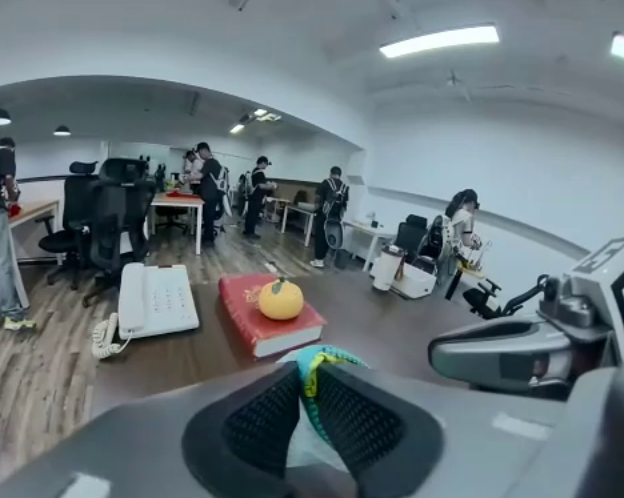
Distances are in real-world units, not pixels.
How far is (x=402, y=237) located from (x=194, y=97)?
18.930 ft

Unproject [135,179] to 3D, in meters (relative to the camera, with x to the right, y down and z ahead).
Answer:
(-1.166, -0.490, 1.043)

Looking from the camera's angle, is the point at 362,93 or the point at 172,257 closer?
the point at 172,257

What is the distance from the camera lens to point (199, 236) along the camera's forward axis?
2.54 m

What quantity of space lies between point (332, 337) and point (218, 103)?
21.022 ft

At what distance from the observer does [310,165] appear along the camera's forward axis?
4.83m

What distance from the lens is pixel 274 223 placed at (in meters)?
5.60

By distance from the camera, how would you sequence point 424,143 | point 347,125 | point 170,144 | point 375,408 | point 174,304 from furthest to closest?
point 170,144
point 347,125
point 424,143
point 174,304
point 375,408

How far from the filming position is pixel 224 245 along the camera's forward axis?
3.17 metres

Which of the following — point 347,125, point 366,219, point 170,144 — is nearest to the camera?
point 347,125

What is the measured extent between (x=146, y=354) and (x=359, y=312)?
55.7 cm

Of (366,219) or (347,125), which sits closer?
(347,125)

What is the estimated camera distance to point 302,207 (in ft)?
14.66

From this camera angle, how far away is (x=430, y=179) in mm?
2734

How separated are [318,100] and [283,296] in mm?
3330

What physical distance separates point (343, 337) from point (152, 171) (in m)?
6.06

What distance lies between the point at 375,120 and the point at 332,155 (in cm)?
118.3

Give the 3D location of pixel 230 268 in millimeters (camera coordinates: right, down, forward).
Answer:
(-1030, 235, 2394)

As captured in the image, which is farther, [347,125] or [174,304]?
[347,125]

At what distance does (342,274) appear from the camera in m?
0.89

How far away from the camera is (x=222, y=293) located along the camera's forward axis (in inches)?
19.19

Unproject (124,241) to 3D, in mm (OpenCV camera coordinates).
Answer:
(-1338, -79, 1120)

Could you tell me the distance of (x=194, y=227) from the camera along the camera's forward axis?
328.1 centimetres
